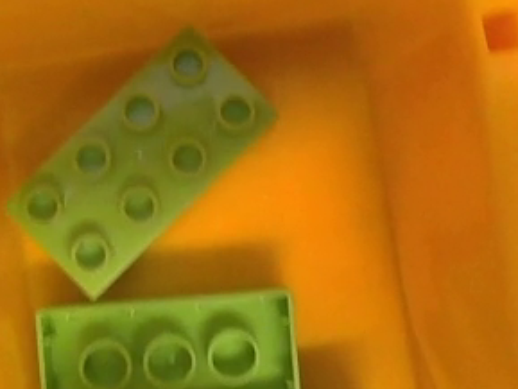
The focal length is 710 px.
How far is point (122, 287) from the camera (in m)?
0.189
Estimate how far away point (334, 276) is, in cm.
19.0
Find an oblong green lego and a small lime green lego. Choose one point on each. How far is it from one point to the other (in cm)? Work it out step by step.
Oblong green lego: pixel (205, 359), depth ≈ 17.8 cm
Small lime green lego: pixel (181, 121), depth ≈ 17.1 cm
Difference in the image plane ≈ 6.0 cm
Depth difference = 17.8 - 17.1 = 0.7 cm
Total distance = √(difference in the image plane² + depth difference²) = √(6.0² + 0.7²) = 6.0 cm
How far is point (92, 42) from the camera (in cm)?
17.8
